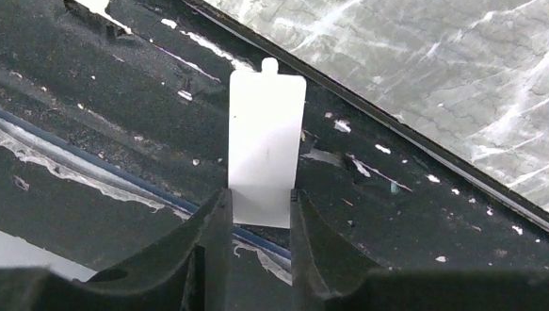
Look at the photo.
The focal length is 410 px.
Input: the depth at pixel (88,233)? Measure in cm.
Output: Around 16.5 cm.
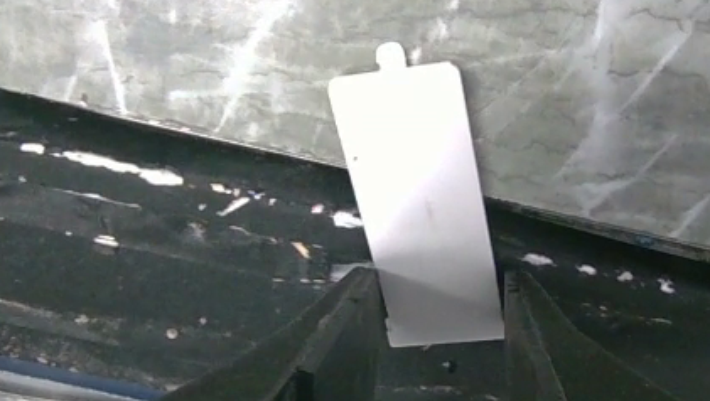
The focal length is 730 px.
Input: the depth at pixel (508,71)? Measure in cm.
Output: Around 12.6 cm.
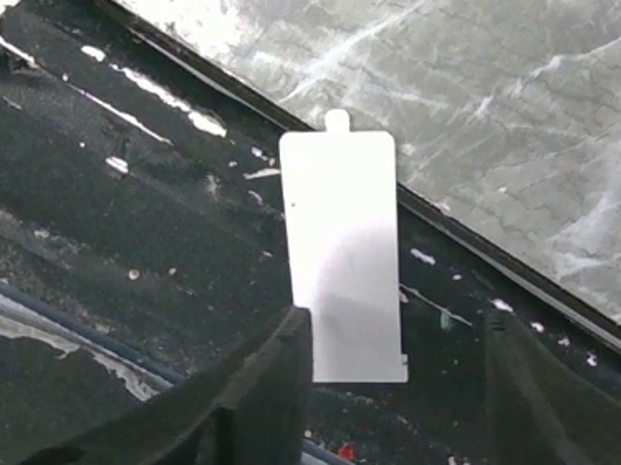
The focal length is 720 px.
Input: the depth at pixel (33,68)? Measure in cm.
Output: Around 15.5 cm.
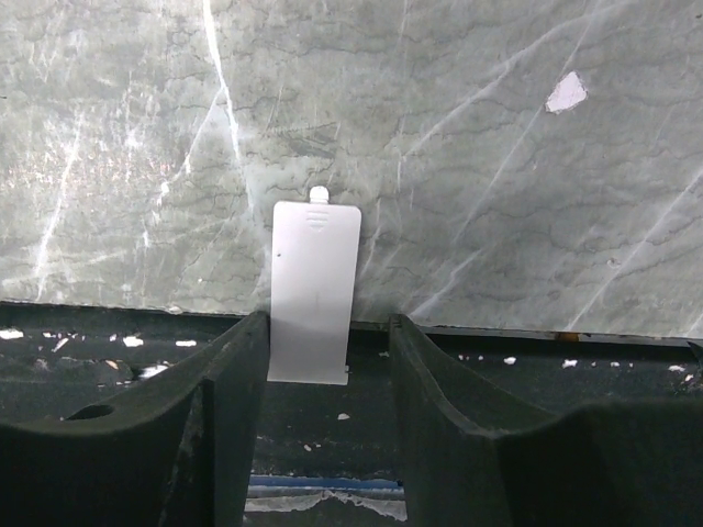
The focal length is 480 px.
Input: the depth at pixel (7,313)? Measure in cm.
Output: Around 14.4 cm.
